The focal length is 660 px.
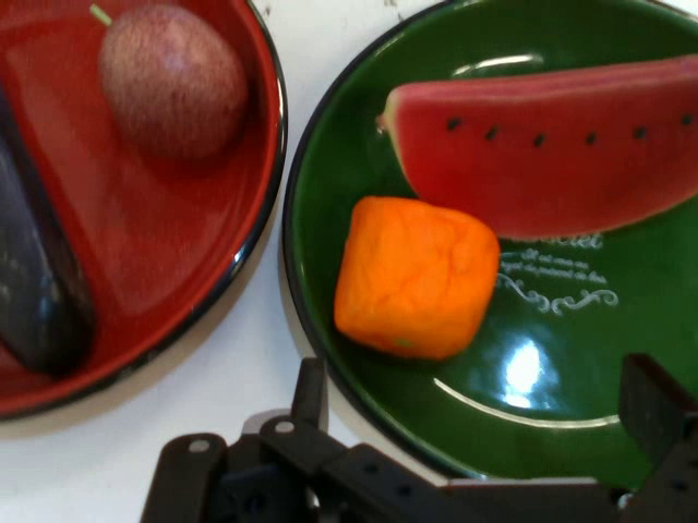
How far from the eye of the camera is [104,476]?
27.4 centimetres

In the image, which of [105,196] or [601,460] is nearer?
[601,460]

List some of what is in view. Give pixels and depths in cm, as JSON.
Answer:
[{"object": "orange block", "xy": [414, 278], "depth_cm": 23.3}]

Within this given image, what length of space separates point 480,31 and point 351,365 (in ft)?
0.554

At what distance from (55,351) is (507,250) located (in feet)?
0.633

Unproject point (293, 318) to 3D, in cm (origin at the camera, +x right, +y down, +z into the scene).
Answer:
(-2.5, 2.6, 29.1)

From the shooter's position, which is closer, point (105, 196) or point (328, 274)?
point (328, 274)

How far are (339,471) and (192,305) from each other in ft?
0.527

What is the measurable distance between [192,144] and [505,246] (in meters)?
0.144

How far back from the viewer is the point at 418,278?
233 millimetres

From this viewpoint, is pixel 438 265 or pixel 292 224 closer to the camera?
pixel 438 265

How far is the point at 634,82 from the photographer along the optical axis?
0.233 metres

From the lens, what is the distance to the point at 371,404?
24.6 cm

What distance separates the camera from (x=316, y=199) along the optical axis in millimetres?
282

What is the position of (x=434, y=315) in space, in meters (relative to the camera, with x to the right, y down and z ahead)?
(0.030, 0.019, 0.231)

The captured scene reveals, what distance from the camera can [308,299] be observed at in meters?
0.260

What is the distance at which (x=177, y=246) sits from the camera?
0.302 m

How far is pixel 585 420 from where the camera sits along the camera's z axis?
266 millimetres
